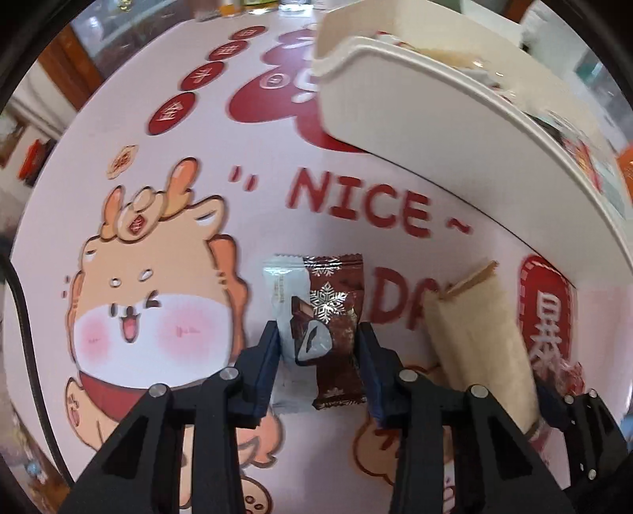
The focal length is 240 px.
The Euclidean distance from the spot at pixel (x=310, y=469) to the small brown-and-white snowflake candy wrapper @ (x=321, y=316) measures 94 mm.
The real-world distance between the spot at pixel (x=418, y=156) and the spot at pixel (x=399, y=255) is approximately 61 mm.
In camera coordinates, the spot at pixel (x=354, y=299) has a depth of 108 mm.
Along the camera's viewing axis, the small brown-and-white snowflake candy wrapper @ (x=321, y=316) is 106 mm out.
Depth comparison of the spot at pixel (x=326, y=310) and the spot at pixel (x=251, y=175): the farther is the spot at pixel (x=251, y=175).
